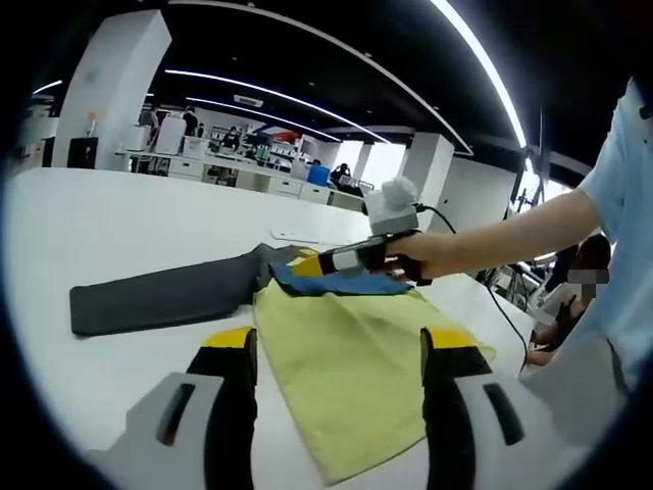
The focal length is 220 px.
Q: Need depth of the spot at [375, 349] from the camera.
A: 25.7 cm
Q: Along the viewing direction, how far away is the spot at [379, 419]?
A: 15.4 cm
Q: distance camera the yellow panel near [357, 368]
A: 21.9 cm
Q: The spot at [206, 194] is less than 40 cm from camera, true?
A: no
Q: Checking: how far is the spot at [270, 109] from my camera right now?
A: 529.4 cm
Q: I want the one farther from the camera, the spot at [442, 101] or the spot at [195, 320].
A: the spot at [442, 101]
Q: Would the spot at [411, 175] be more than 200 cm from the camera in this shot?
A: yes
